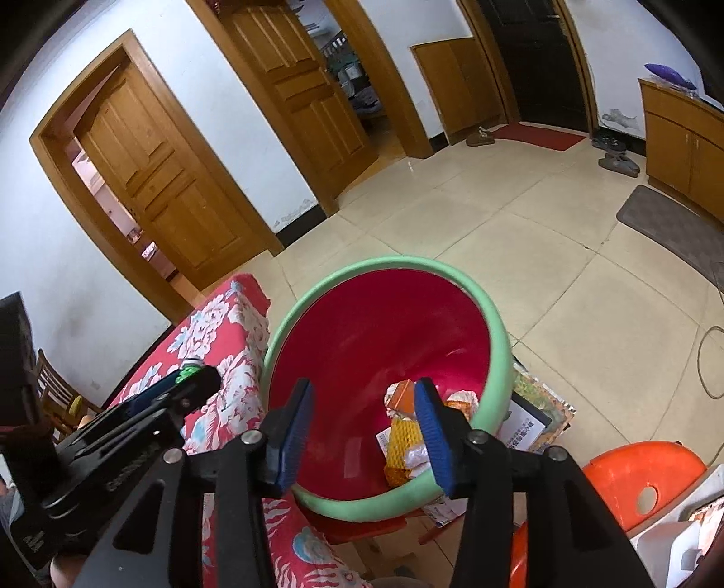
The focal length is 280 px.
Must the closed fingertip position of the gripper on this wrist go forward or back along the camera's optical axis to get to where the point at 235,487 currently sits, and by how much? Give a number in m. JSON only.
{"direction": "back", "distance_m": 0.073}

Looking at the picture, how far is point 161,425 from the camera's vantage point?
0.088 m

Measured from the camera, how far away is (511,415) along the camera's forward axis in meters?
0.346

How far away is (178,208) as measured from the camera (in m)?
1.584

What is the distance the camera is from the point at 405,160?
1990 millimetres

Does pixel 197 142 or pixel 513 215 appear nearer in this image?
pixel 513 215

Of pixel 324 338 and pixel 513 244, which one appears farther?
pixel 513 244

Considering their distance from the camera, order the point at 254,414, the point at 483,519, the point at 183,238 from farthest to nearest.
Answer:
the point at 183,238
the point at 254,414
the point at 483,519

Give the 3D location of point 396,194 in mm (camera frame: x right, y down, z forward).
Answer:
(208, -749, 1617)

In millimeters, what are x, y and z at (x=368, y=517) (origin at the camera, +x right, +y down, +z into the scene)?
(4, 124, 137)

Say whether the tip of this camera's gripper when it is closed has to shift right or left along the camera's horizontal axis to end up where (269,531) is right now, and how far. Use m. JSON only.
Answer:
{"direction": "left", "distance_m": 0.061}

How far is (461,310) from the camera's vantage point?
0.251 metres

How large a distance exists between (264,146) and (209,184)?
1.558 feet

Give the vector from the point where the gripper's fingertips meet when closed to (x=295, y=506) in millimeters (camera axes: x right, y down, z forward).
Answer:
(-47, 93, 22)

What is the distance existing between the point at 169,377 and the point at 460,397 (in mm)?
359

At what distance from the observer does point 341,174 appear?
2015 millimetres

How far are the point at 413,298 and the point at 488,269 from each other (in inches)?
29.85

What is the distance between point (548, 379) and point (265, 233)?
67.73 inches

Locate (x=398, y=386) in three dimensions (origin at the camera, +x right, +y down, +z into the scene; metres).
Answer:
(0.050, 0.099, 0.375)

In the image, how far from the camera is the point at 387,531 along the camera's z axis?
0.239m

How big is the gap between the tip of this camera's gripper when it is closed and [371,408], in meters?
0.303

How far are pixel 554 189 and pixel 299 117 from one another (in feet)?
5.626

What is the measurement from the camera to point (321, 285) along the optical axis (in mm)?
311

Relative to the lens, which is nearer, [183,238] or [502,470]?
[502,470]

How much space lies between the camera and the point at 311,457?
266 mm

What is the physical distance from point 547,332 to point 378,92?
203.1 centimetres

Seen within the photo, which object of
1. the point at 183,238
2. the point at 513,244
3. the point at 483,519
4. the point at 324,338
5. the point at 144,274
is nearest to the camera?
the point at 483,519
